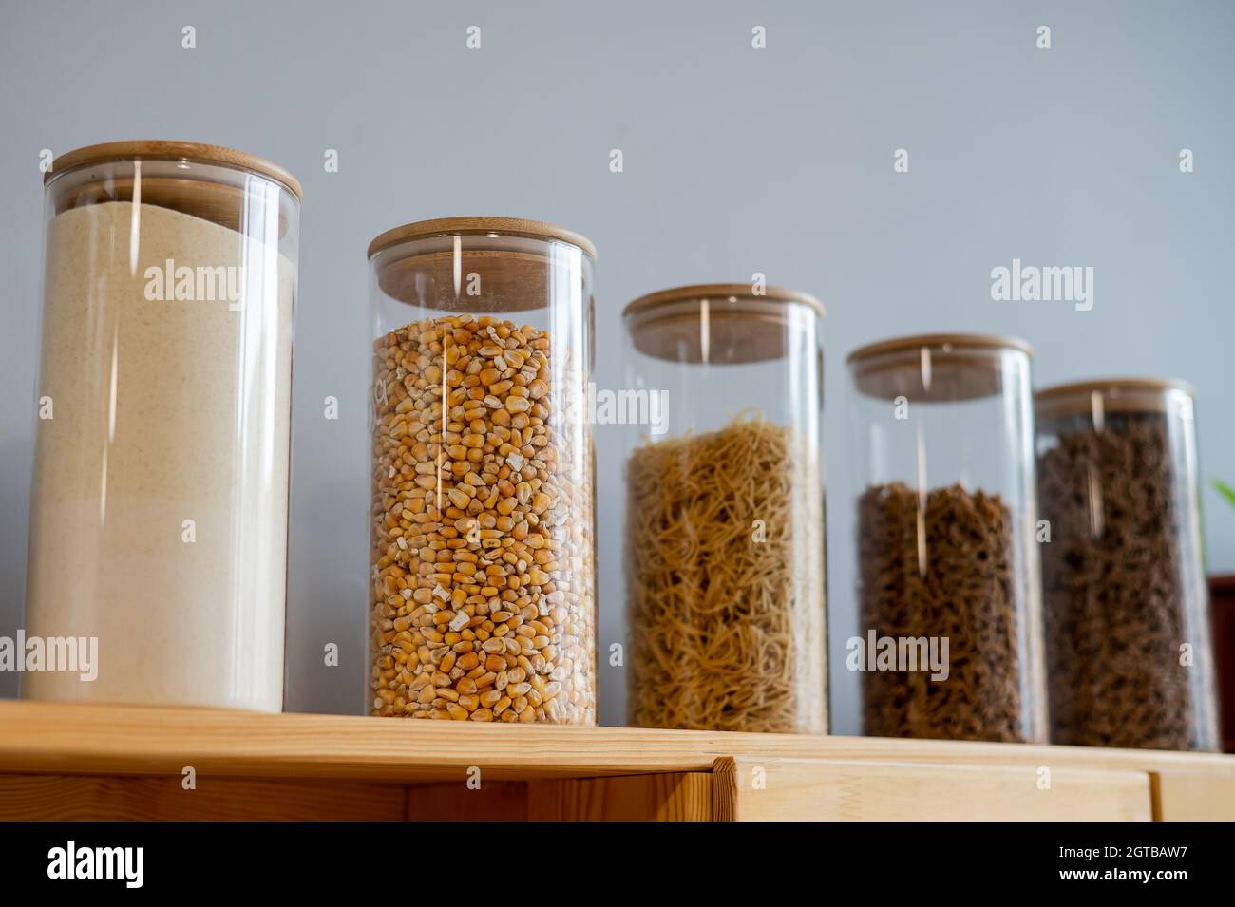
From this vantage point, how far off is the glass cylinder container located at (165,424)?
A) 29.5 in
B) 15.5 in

A

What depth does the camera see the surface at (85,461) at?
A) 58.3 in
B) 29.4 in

B

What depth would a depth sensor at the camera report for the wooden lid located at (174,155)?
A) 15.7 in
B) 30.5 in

B

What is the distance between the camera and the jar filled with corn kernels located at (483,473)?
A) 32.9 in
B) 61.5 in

A

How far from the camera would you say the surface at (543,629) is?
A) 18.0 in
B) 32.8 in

B

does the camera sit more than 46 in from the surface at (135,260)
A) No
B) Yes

A

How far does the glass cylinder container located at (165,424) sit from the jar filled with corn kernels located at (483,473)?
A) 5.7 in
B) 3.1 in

A

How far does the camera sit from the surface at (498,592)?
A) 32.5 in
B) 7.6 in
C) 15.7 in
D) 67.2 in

A

